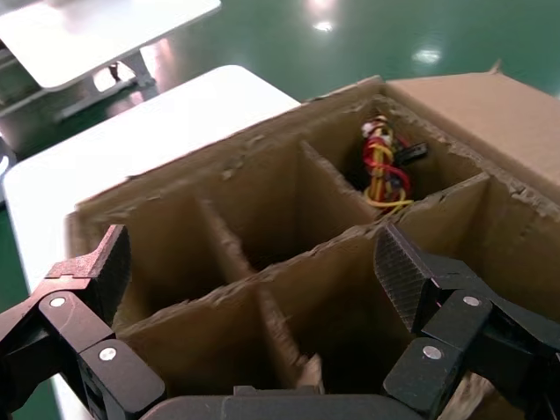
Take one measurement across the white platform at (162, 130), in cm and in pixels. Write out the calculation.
Actual size ≈ 59.0 cm
Edge pixels: (15, 234), (248, 71)
Apparent size = √((248 - 15)² + (234 - 71)²) = 284 px
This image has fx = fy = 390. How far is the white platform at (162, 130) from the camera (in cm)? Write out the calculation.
Depth = focal length × actual size / apparent size = 390 × 59.0 / 284 = 81.0 cm
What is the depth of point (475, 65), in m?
1.773
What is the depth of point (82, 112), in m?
2.103
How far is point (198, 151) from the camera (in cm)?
27.3
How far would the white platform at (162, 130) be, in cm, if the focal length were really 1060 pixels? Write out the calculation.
Depth = focal length × actual size / apparent size = 1060 × 59.0 / 284 = 220.2 cm
